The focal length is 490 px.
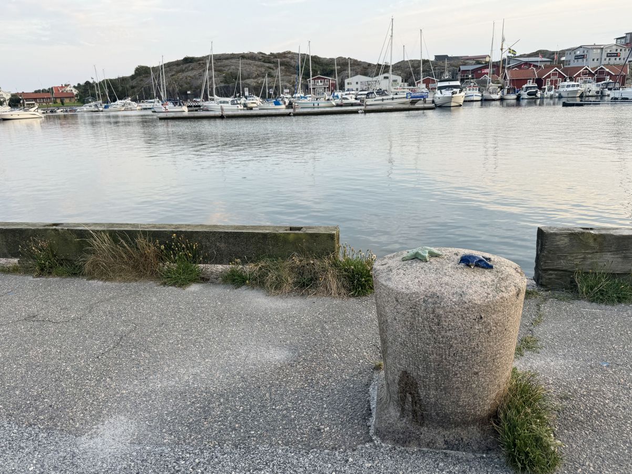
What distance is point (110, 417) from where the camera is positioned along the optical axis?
11.1 ft

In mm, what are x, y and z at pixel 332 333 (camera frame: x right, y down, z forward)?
(153, 899, 4527)

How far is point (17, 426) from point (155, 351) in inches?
47.1

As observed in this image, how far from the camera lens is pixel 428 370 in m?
2.83

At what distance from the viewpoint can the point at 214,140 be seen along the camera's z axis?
36.9m

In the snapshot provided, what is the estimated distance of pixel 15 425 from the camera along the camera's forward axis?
329 centimetres

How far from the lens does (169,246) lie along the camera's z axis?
20.0 feet

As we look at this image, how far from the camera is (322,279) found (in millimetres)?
5455

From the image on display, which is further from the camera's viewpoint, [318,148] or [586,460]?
[318,148]

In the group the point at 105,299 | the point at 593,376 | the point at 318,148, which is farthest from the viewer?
the point at 318,148

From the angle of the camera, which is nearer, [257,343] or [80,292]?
[257,343]

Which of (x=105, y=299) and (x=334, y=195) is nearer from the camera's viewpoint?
(x=105, y=299)

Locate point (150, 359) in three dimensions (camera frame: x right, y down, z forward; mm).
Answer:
(-1406, 1047, 4114)

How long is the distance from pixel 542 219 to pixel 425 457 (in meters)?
10.1

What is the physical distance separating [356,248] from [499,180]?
8375mm

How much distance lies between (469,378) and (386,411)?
628 millimetres

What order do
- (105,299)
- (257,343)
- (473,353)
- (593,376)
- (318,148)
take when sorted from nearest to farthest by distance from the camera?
(473,353), (593,376), (257,343), (105,299), (318,148)

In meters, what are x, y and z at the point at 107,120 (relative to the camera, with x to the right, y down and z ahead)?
(-33.96, -18.88, 78.45)

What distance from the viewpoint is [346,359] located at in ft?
13.3

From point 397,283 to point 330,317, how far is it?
2.17 meters

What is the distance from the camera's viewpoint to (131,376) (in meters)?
3.87

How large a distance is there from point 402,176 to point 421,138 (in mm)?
14754

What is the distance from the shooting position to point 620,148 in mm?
23683
